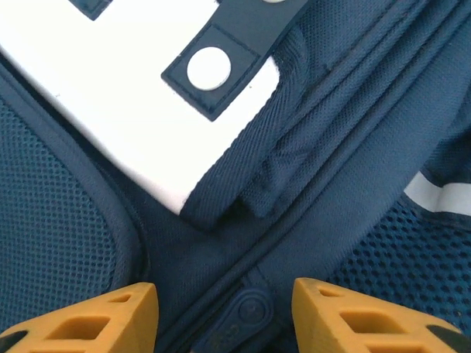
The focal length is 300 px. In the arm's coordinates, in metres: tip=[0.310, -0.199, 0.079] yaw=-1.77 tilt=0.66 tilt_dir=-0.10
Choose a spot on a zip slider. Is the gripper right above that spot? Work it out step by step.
Zip slider: at (248, 313)
Going straight down, the gripper lands at: (223, 291)
Offset right in the image ≈ 0.007 m
Offset up in the image ≈ -0.007 m
Image right, in the arm's axes = (cos(yaw), sin(yaw)) = (cos(-1.77), sin(-1.77)) = (-0.198, -0.980)
Image up, in the arm's axes = (-sin(yaw), cos(yaw)) = (0.980, -0.198)
Move = offset right * image right + offset up * image up = 0.007 * (-0.198, -0.980) + (-0.007) * (0.980, -0.198) = (-0.008, -0.005) m
Goal = tip + move = (0.310, -0.199) + (-0.008, -0.005) = (0.302, -0.204) m
Distance to move = sqrt((-0.008)^2 + (-0.005)^2) = 0.009 m
Lined up (within 0.02 m)? 0.009 < 0.02, so yes
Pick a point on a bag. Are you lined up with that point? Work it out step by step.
Bag: at (304, 197)
Going straight down, the gripper lands at: (223, 291)
Offset right in the image ≈ 0.026 m
Offset up in the image ≈ 0.030 m
Image right, in the arm's axes = (cos(yaw), sin(yaw)) = (cos(-1.77), sin(-1.77)) = (-0.198, -0.980)
Image up, in the arm's axes = (-sin(yaw), cos(yaw)) = (0.980, -0.198)
Move = offset right * image right + offset up * image up = 0.026 * (-0.198, -0.980) + 0.030 * (0.980, -0.198) = (0.024, -0.031) m
Goal = tip + move = (0.310, -0.199) + (0.024, -0.031) = (0.334, -0.230) m
Distance to move = sqrt(0.024^2 + (-0.031)^2) = 0.039 m
Lined up (within 0.02 m)? 0.039 >= 0.02, so no
